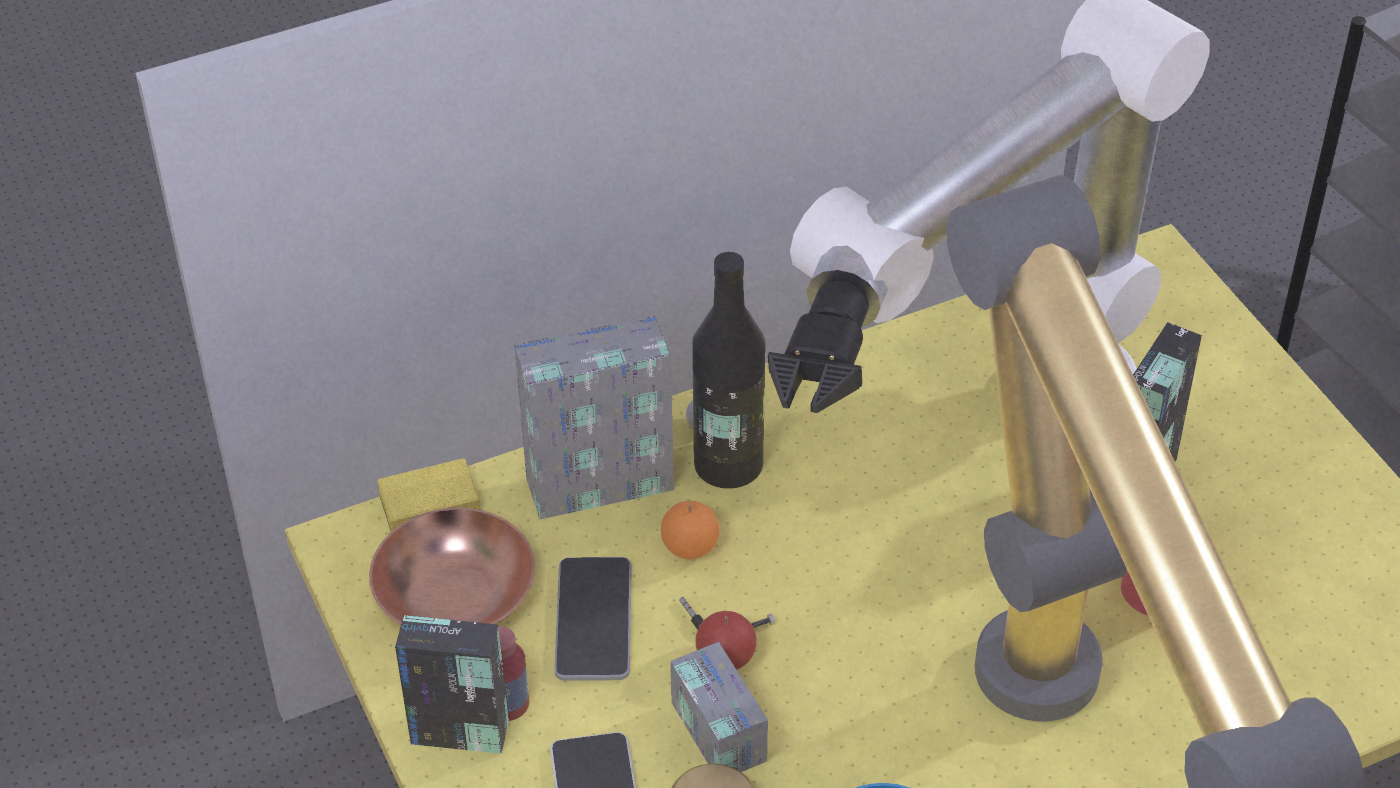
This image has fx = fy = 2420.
1. how far away is the bowl seen at (x=452, y=567) from the plug seen at (x=691, y=612)
In m, please.
approximately 0.26 m
2. how far away is the box seen at (x=596, y=416) from the bottle seen at (x=728, y=384)
In m, please.
approximately 0.14 m
3. how far away is the spot at pixel (x=365, y=728) from the spot at pixel (x=501, y=593)
In m, please.
approximately 0.76 m
4. how far away is the spot at pixel (x=1080, y=565) from the spot at pixel (x=70, y=766)
In m, please.
approximately 1.52 m
